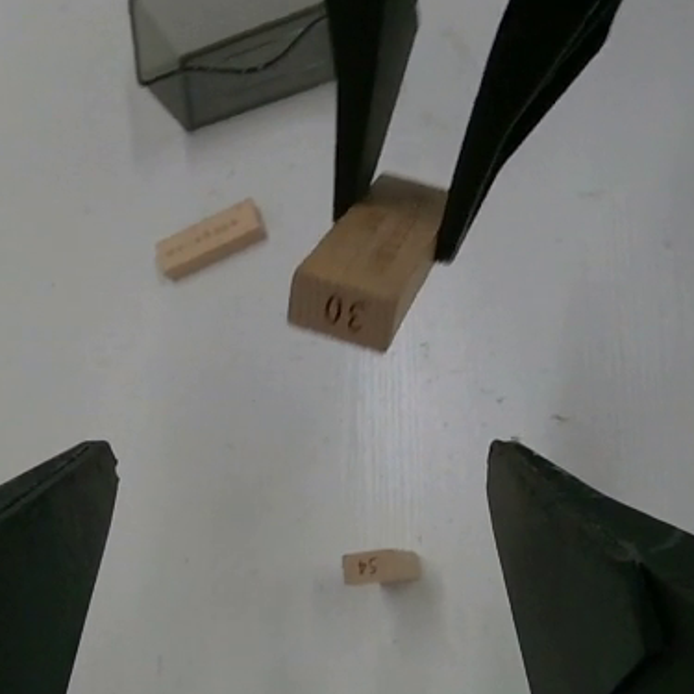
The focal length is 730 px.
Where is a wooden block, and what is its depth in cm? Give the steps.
Position in the image: (234, 230)
Endpoints: (158, 266), (260, 217)
Size in the image = √((260 - 158)² + (266 - 217)²) = 113 px
Real size ≈ 7.7 cm
Depth = focal length · real size / size in the image = 730 · 7.7 / 113 = 49.7 cm
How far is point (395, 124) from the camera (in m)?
0.484
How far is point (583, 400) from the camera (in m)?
0.406
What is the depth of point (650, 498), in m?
0.383
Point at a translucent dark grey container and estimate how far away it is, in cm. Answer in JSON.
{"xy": [221, 47], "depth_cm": 54.2}
